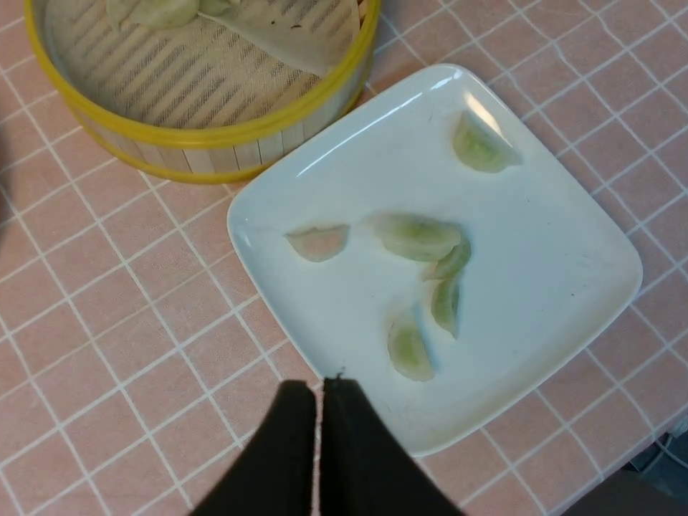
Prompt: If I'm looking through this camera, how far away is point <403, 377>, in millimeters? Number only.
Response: 457

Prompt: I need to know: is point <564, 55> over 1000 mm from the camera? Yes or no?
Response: No.

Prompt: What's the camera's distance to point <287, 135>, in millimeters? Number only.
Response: 467

